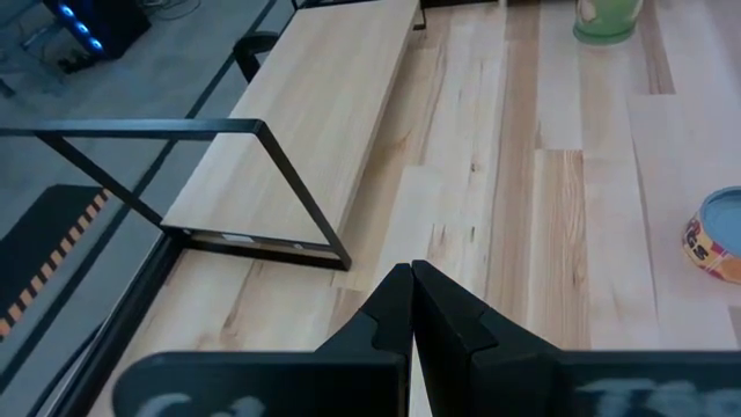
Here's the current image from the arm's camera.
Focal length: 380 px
L/R offset from the fingertips to the orange can (centimetres) = right: 22.7
jaw tips to the orange can forward along the approach axis (centimetres) = 14.4
